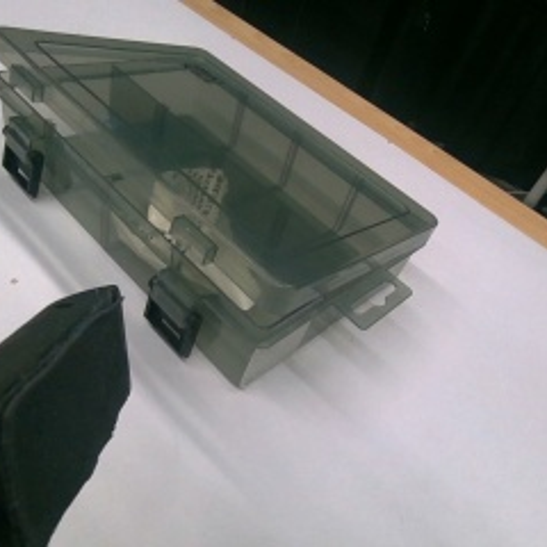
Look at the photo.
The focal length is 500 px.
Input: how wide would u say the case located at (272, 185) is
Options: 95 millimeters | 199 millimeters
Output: 199 millimeters
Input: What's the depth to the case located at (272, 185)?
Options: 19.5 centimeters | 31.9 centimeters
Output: 31.9 centimeters
